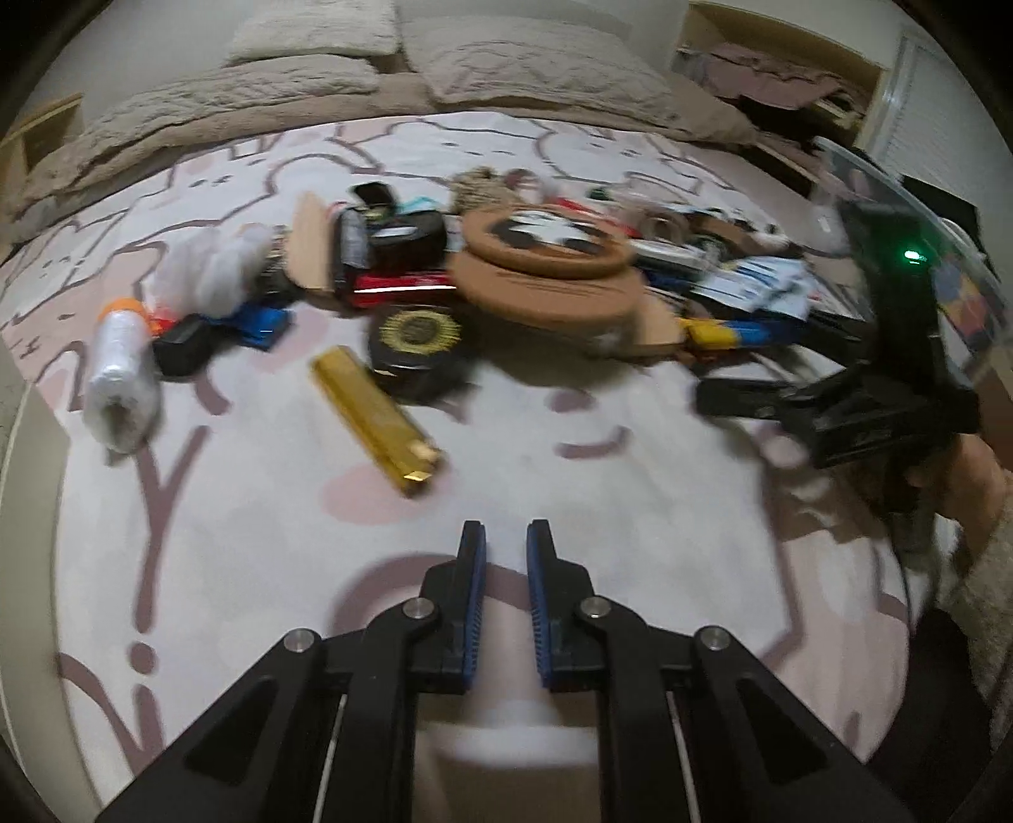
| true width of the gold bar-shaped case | 20 mm |
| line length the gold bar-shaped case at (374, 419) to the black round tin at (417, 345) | 37 mm |
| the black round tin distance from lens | 157 mm |
